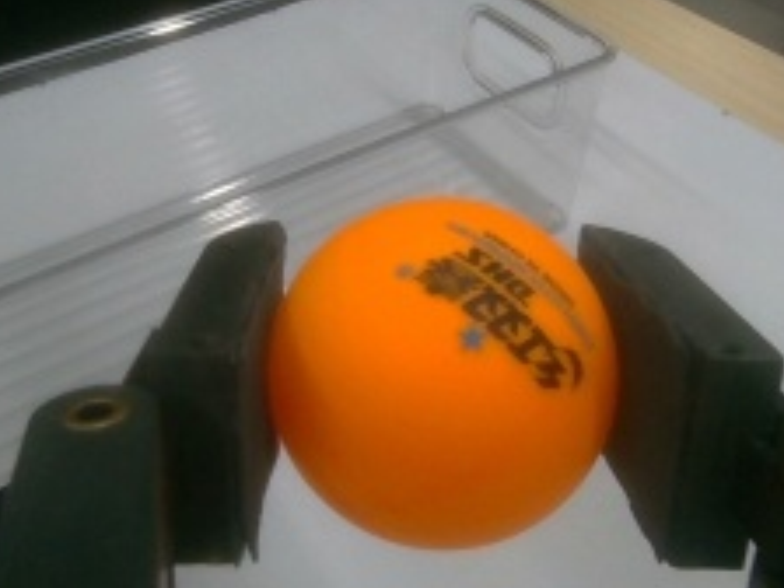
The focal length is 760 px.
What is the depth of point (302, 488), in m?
0.21
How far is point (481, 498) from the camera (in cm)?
6.7
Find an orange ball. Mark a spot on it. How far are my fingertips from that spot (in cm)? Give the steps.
Where the fingertips would meet: pixel (419, 275), depth ≈ 11.2 cm
Orange ball: pixel (439, 344), depth ≈ 6.5 cm
Forward = object depth − fingertip depth = 6.5 − 11.2 = -4.7 cm
Right of the fingertips ≈ -0.2 cm
Down from the fingertips ≈ 0.3 cm
Straight-line distance = √(forward² + right² + down²) = √((-4.7)² + (-0.2)² + 0.3²) = 4.7 cm
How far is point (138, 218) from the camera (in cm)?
29.3
